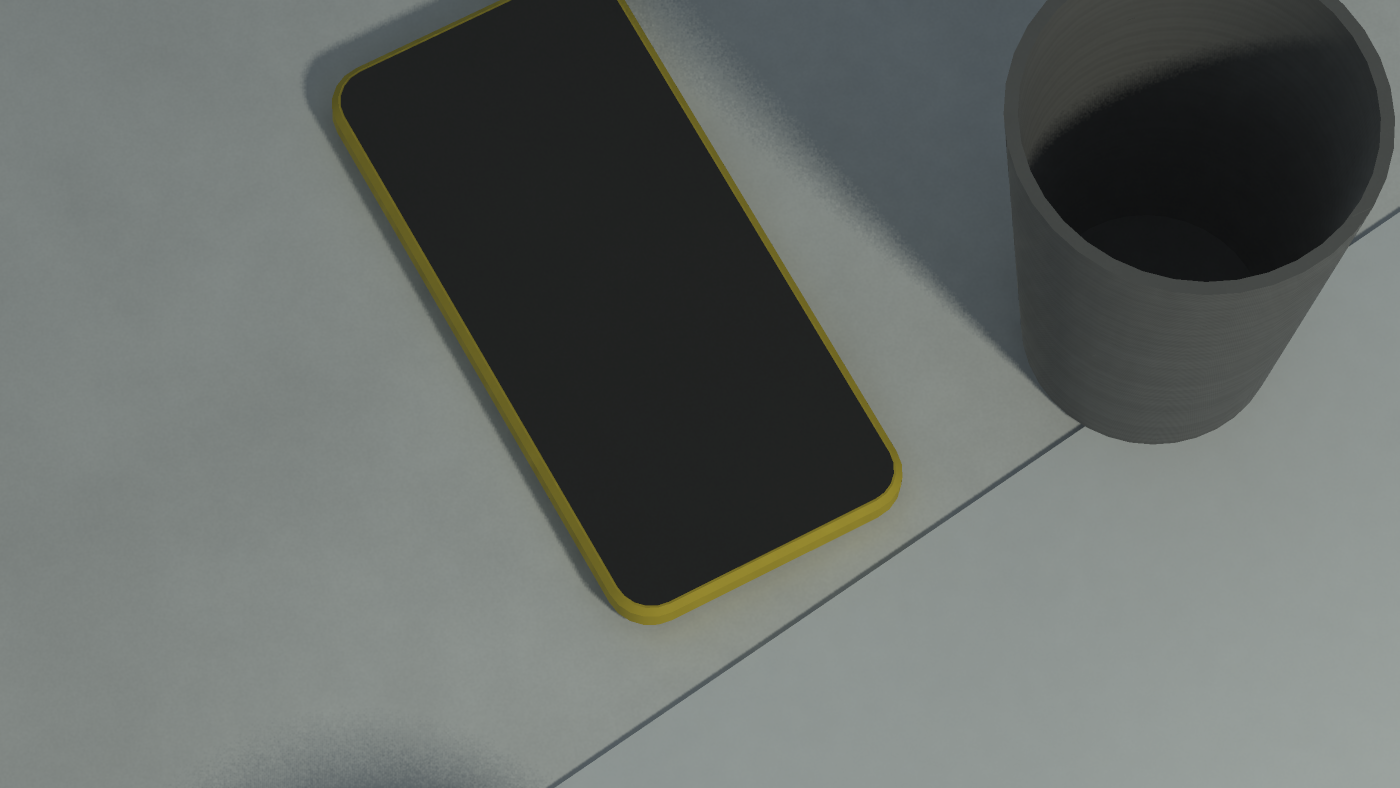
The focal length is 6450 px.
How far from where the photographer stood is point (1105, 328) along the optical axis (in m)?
1.372

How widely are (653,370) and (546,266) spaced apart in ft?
0.114

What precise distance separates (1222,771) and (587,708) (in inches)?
5.50

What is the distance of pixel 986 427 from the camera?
1.442m

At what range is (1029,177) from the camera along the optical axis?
134.4 centimetres

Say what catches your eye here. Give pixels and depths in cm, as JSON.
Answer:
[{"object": "cup", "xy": [1183, 194], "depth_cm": 144.9}]

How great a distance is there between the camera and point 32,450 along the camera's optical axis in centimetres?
143.2

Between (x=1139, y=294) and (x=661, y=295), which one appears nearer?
(x=1139, y=294)

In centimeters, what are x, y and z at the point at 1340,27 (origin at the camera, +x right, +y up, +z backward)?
(13.5, 7.7, -136.3)

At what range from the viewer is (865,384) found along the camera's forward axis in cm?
144.5

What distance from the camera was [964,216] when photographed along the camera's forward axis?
1462 mm

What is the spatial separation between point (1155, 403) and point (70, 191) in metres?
0.251

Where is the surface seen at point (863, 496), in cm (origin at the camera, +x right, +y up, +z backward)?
(3.6, -2.3, -142.5)

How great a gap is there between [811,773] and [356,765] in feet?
0.326

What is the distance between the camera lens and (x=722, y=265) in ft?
4.745

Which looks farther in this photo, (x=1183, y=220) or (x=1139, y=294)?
(x=1183, y=220)

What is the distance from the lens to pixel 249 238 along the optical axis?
1.454 meters
